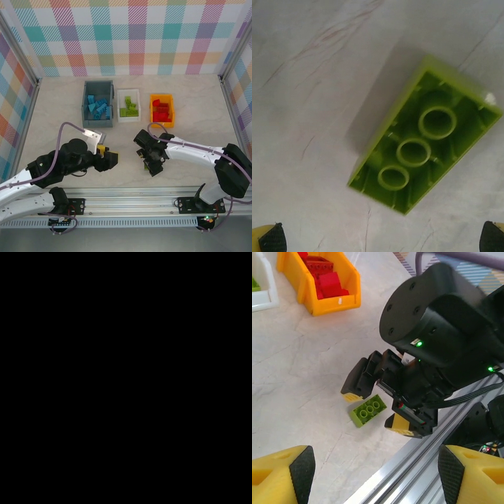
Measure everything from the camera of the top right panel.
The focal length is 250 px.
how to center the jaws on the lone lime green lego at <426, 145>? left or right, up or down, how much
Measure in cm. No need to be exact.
right by 2 centimetres / up by 3 centimetres
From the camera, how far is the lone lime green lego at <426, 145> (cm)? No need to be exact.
10 centimetres
